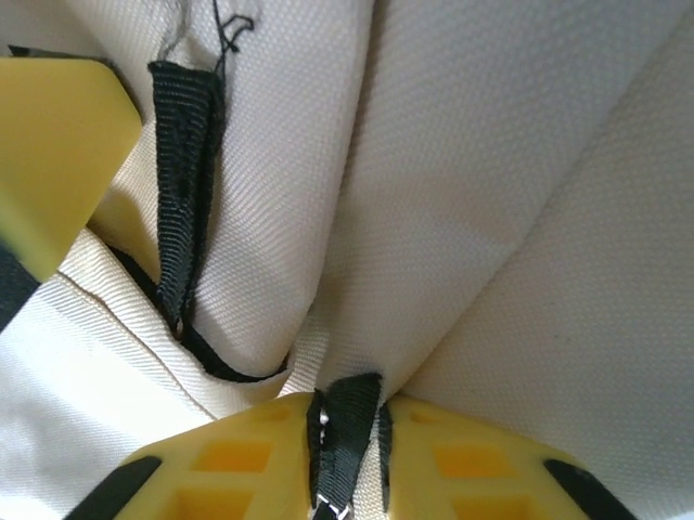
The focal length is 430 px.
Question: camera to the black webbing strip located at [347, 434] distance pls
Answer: Approx. 81 millimeters

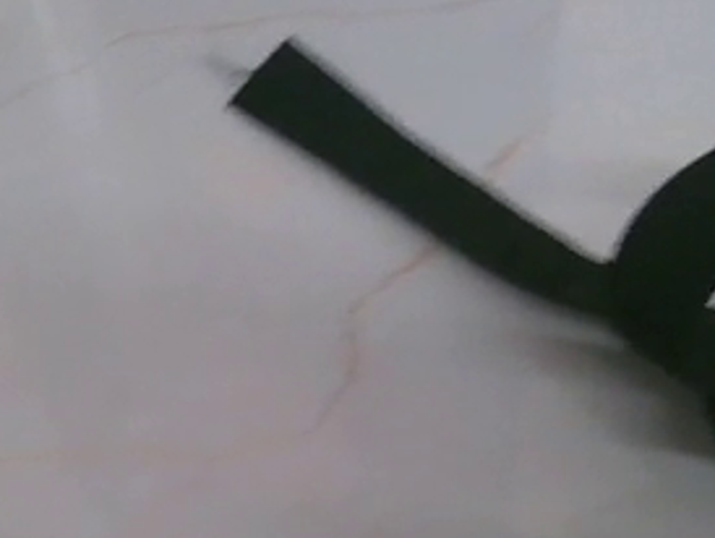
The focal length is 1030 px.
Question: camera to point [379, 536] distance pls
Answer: Approx. 189 millimeters

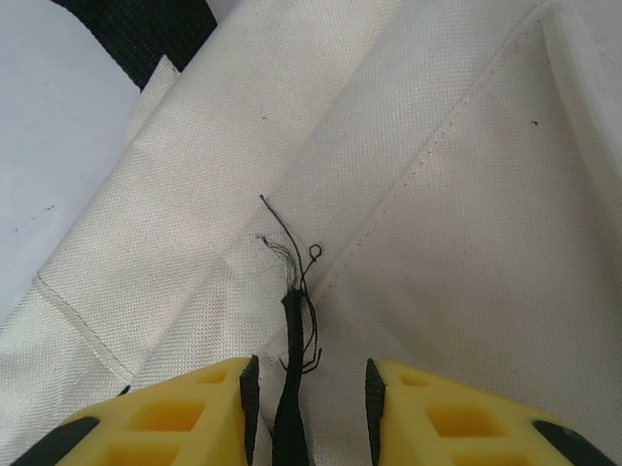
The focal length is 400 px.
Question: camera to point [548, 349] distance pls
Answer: Approx. 109 millimeters

